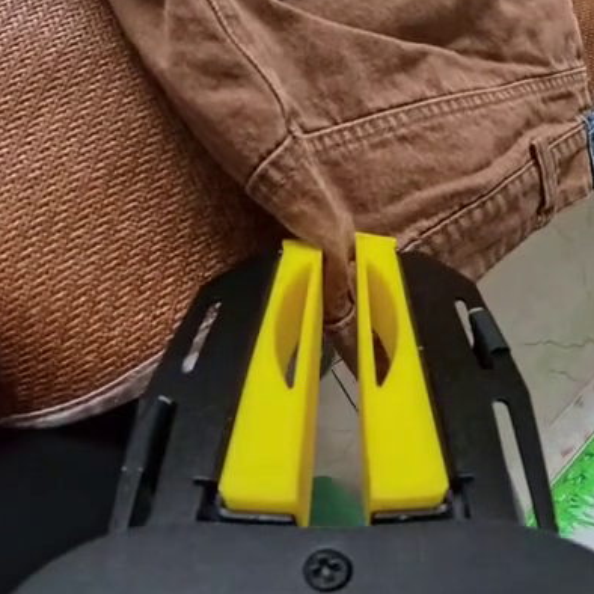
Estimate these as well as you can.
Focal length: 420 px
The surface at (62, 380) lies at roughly 24.9 centimetres from the camera.
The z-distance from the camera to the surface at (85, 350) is 24.4 centimetres.
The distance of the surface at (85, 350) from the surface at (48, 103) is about 14.9 centimetres.
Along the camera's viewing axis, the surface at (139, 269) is 24.7 centimetres out.
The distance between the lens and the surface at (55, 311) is 23.5 centimetres.
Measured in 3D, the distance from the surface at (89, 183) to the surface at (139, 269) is 5.9 centimetres.
